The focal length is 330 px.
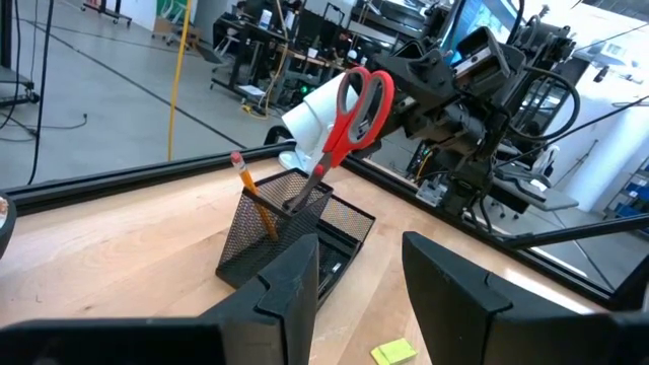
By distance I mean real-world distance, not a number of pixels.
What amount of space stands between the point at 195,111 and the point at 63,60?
50.57 inches

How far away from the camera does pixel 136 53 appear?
13.074ft

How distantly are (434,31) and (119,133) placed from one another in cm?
204.0

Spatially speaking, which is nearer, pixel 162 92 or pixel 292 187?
pixel 292 187

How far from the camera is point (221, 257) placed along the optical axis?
1.022ft

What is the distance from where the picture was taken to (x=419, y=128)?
0.356 meters

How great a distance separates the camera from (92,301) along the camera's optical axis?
0.242 meters

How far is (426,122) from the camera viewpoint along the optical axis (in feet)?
1.143

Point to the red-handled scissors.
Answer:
(344, 128)

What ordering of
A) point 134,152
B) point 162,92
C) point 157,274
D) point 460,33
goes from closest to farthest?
point 157,274, point 460,33, point 134,152, point 162,92

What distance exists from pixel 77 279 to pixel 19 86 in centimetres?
263.2

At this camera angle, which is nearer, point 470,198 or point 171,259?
point 171,259

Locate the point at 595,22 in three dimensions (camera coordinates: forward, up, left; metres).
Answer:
(3.438, 1.726, -2.844)

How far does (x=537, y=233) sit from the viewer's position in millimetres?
662

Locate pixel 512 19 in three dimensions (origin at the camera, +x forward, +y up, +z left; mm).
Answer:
(1345, 688, -768)

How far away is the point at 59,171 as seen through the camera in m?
1.606

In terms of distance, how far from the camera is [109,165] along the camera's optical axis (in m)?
1.822

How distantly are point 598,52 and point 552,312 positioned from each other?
198.09 inches

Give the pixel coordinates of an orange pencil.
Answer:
(246, 177)
